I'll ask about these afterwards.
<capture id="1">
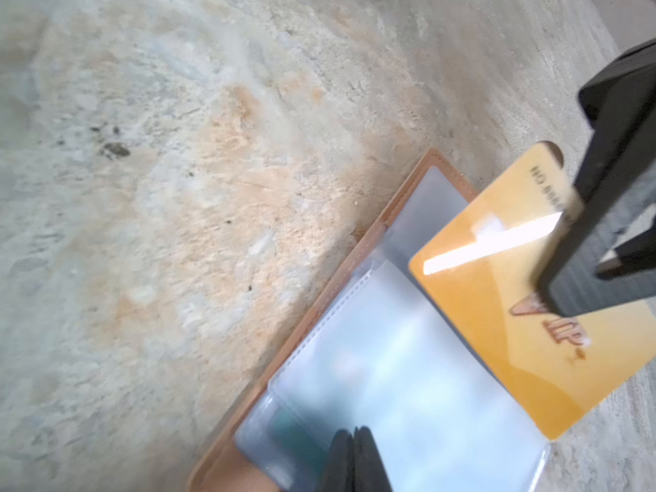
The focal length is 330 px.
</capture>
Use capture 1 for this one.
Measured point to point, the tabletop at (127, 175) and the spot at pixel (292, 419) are 83 mm apart.
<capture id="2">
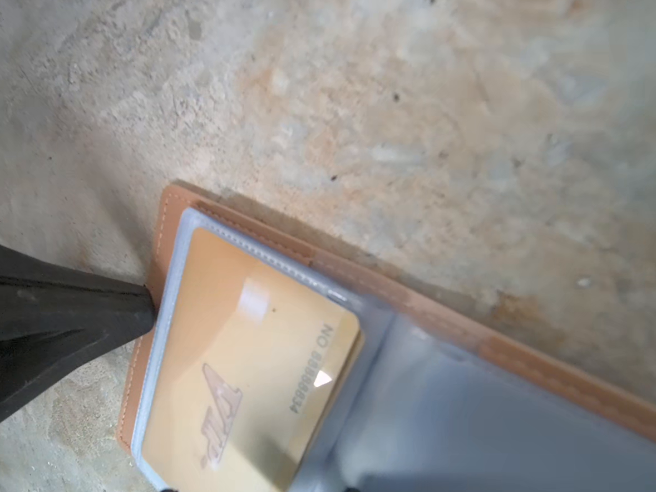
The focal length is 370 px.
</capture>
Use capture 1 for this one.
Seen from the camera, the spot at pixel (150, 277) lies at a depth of 95 mm.
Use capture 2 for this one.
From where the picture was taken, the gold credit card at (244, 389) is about 99 mm away.
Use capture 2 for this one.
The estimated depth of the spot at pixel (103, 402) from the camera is 146 mm.
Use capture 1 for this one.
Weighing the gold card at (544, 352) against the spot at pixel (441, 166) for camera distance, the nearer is the gold card at (544, 352).
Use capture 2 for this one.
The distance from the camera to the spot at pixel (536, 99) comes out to 86 mm.
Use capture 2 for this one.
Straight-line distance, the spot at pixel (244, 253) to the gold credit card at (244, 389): 36 mm.
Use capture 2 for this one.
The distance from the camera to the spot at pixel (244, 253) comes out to 102 mm.
